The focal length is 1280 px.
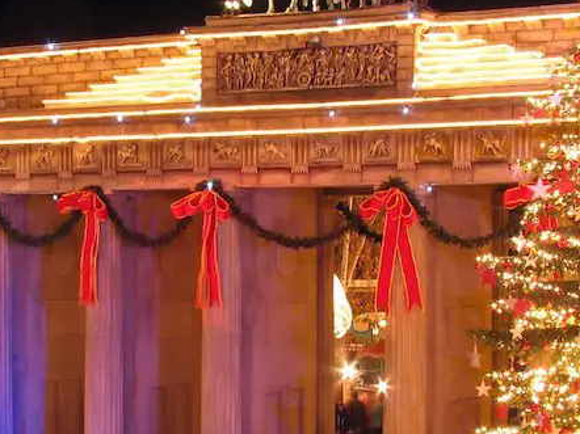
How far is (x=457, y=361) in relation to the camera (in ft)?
67.6

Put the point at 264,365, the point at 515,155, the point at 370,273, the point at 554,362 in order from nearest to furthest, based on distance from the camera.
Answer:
the point at 554,362 < the point at 515,155 < the point at 264,365 < the point at 370,273

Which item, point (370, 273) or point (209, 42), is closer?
point (209, 42)

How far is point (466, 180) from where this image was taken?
1912cm

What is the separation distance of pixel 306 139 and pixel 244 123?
1055mm

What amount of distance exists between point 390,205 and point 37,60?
7.73m

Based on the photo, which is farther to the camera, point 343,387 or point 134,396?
point 343,387

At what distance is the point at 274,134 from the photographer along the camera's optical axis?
20.4 meters

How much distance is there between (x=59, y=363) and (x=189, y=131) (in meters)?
6.20

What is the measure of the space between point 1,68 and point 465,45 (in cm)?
893

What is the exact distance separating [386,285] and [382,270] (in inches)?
9.4

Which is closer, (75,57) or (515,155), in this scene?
(515,155)

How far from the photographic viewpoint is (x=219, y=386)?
69.8ft

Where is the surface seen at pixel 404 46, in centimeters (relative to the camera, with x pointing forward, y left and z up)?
(1962, -176, 262)

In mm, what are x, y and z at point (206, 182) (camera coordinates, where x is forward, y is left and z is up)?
(20985, 1373, 562)

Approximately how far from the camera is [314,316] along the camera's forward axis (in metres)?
23.5

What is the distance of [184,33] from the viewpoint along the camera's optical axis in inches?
837

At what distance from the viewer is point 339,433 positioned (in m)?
27.3

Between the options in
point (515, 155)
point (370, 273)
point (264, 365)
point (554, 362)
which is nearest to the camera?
point (554, 362)

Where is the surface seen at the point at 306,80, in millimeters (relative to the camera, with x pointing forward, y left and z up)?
(20461, -262, 2188)

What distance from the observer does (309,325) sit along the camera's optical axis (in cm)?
2332

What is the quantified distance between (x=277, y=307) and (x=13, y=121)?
573 centimetres

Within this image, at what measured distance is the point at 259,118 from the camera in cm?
2040
